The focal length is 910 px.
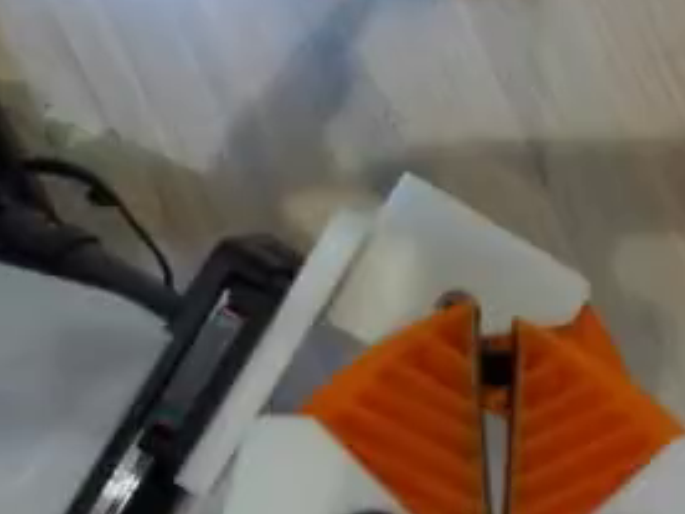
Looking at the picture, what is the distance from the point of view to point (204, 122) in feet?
1.314

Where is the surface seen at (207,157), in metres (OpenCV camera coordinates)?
(-0.056, -0.042, 0.402)

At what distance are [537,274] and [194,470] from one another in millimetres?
91

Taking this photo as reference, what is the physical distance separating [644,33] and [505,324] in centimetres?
20.2

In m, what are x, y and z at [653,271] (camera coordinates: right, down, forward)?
(0.133, 0.006, 0.375)

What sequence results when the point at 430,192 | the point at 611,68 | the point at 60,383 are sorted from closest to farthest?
the point at 60,383 < the point at 430,192 < the point at 611,68

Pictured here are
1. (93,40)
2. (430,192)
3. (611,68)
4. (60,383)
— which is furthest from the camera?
(93,40)

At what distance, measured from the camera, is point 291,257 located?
21.7cm

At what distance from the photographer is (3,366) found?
0.176m

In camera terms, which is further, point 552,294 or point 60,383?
point 552,294

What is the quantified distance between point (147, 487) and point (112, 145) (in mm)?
226

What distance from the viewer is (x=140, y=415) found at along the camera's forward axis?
0.204m

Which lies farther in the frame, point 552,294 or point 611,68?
point 611,68

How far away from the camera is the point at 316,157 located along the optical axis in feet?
1.293

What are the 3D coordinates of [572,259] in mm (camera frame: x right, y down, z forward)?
(98, 1, 380)

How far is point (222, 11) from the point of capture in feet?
1.294

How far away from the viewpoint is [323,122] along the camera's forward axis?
392 millimetres

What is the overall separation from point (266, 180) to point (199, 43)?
6.2 cm

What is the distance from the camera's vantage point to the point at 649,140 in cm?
37.0

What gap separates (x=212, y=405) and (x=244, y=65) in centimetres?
22.1

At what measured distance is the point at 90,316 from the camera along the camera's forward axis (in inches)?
7.50

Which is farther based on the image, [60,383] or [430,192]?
[430,192]

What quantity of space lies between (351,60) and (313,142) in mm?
38
